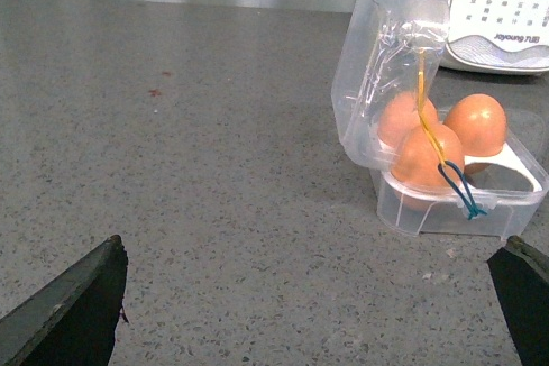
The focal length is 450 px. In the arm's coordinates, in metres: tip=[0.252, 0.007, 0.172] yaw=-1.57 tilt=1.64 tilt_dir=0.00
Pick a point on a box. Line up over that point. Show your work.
Box: at (418, 208)
Spot straight below the gripper: below the picture
Offset right in the picture ≈ 0.081 m
Offset up in the picture ≈ 0.140 m
Picture right, in the arm's axes = (cos(yaw), sin(yaw)) = (cos(-1.57), sin(-1.57)) = (0.001, -1.000)
Picture up, in the arm's axes = (-sin(yaw), cos(yaw)) = (1.000, 0.001)
Move = offset right · picture right + offset up · picture up = 0.081 · (0.001, -1.000) + 0.140 · (1.000, 0.001) = (0.140, -0.081) m
New position = tip + move = (0.252, 0.007) + (0.140, -0.081) = (0.392, -0.074) m
Length of the move = √(0.140² + (-0.081)²) = 0.162 m
Lined up already (within 0.02 m)? 0.162 ≥ 0.02, so no
